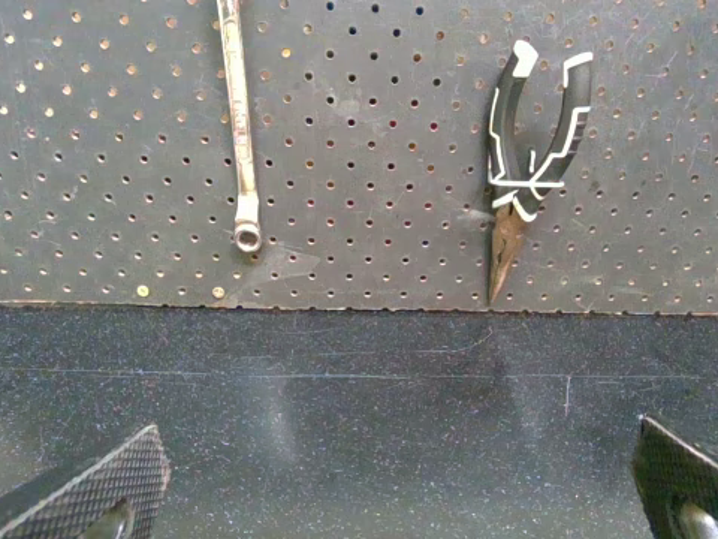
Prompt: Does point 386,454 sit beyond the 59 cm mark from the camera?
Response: no

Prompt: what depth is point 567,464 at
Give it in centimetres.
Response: 25.2 cm

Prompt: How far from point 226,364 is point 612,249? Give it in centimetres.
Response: 27.4 cm

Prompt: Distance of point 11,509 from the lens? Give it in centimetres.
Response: 6.9 cm

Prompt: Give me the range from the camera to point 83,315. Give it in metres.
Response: 0.343 m

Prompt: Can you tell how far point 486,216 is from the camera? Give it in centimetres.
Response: 32.4 cm

